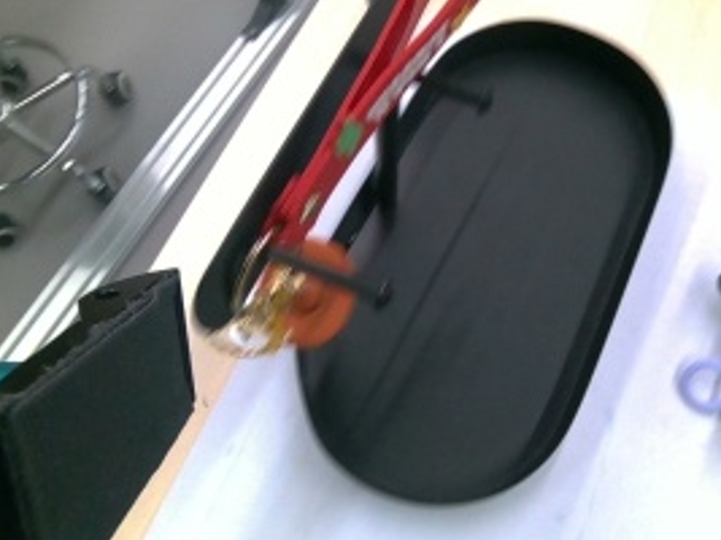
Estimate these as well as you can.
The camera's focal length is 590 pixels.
### Compute the depth of the surface at (128, 74) in camera coordinates. Roughly is fine. Say it as you would aloud.
one hundred twenty centimetres

### Of the surface at (592, 220) and the surface at (214, 274), which one is farther from the camera?
the surface at (592, 220)

### Distance of the surface at (217, 71) from the lens? Roughly is fine. Say it as you would aloud.
one hundred seventeen centimetres

### depth of the surface at (163, 527)
Roughly is fine. Say it as you would aloud.
thirty-one centimetres

### Give the depth of the surface at (260, 112) relative to the camera. Roughly is fine. Say it as you would aloud.
forty-one centimetres

